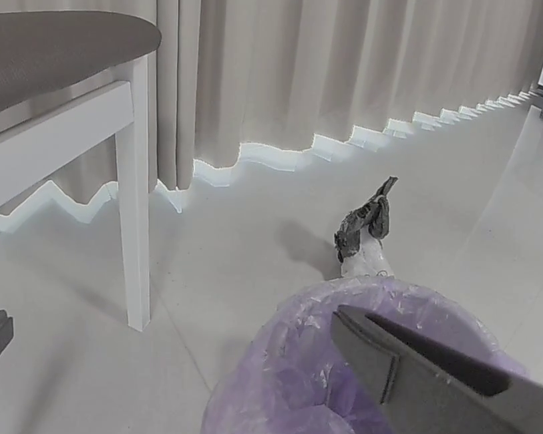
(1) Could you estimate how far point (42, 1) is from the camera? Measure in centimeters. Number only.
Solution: 41.4
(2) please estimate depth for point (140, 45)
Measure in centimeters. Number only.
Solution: 23.3
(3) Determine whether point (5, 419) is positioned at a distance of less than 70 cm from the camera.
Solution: Yes.
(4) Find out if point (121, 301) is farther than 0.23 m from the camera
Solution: Yes.
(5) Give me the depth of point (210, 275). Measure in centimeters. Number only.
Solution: 63.2
